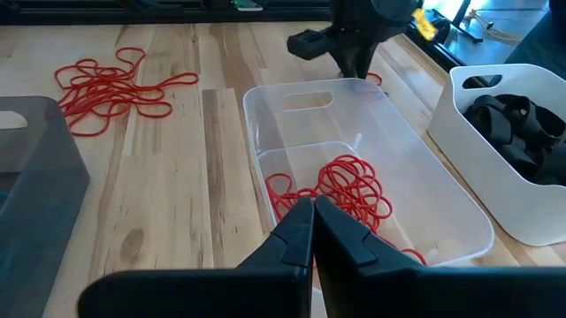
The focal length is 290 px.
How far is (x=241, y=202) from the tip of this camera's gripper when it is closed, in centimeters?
17.9

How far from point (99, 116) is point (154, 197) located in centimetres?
14.9

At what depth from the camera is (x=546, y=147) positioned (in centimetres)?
29.0

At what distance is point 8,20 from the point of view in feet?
1.54

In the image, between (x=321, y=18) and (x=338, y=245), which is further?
(x=321, y=18)

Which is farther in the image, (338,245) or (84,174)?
(84,174)

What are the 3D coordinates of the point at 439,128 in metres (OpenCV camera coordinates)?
(0.184, -0.037, 0.347)

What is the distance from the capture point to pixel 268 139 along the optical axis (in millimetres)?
340

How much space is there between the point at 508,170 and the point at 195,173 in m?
0.30

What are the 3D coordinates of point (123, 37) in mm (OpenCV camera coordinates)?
(-277, -205, 478)

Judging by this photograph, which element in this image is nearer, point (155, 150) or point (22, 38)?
point (155, 150)

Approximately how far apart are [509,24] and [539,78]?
3762mm

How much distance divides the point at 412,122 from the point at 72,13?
0.58 m

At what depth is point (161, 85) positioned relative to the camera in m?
0.39

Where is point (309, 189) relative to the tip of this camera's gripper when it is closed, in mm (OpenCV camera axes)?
(10, 12, 180)

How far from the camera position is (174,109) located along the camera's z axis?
0.36 metres

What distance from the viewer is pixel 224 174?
300 mm

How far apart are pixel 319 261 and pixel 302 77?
1.269ft

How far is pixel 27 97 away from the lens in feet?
0.76

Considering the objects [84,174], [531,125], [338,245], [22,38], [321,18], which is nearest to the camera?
[338,245]

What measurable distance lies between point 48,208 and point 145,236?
72mm

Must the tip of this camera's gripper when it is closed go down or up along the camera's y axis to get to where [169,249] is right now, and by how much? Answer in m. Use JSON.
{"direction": "down", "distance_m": 0.057}

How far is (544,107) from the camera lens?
34.4 centimetres

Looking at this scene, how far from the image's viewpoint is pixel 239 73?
431 mm

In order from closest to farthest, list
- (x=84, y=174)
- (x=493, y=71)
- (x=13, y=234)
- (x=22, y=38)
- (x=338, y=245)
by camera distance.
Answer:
1. (x=338, y=245)
2. (x=13, y=234)
3. (x=84, y=174)
4. (x=493, y=71)
5. (x=22, y=38)

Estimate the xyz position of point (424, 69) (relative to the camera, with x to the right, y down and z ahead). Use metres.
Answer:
(0.234, -0.154, 0.489)

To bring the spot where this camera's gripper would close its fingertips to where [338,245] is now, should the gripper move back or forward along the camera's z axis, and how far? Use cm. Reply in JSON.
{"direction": "back", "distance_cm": 4.0}
